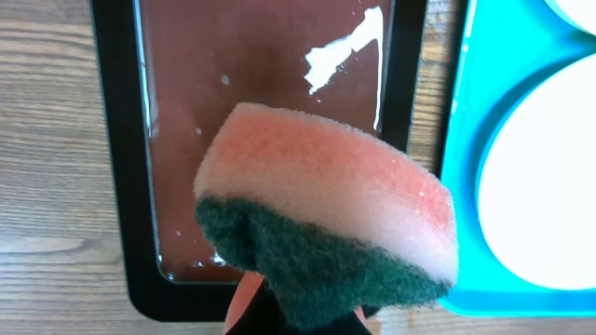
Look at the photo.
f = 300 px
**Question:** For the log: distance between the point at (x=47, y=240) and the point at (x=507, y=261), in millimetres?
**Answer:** Around 383 millimetres

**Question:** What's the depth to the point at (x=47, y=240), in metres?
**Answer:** Around 0.242 metres

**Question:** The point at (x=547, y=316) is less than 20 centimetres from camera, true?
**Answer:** No

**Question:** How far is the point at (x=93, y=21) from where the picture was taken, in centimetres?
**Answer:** Around 16.4 centimetres

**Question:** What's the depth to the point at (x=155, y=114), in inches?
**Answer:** Around 8.5 inches

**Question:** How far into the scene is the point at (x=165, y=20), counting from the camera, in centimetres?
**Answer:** Around 19.9 centimetres

